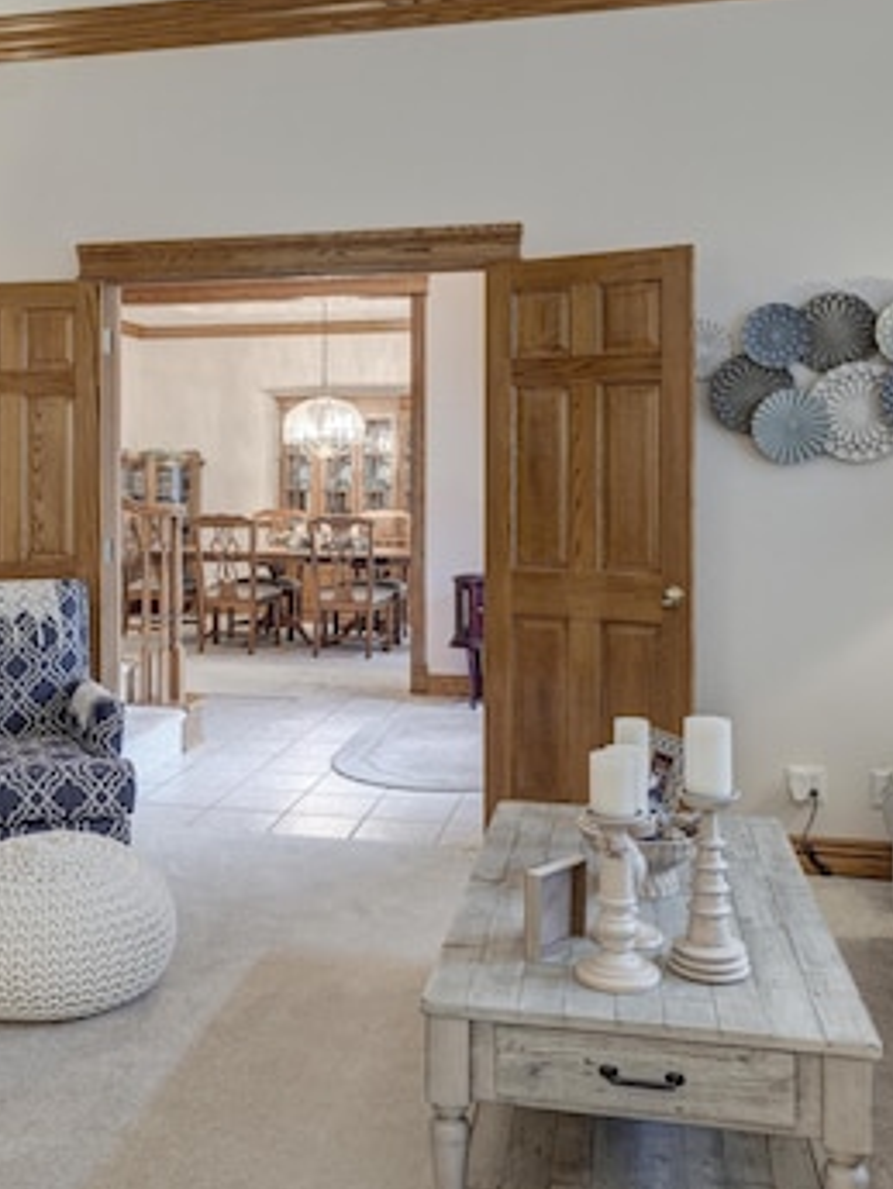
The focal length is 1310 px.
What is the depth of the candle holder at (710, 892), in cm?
227.1
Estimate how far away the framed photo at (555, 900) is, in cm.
235.0
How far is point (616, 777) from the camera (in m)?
2.273
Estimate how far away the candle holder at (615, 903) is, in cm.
225.2
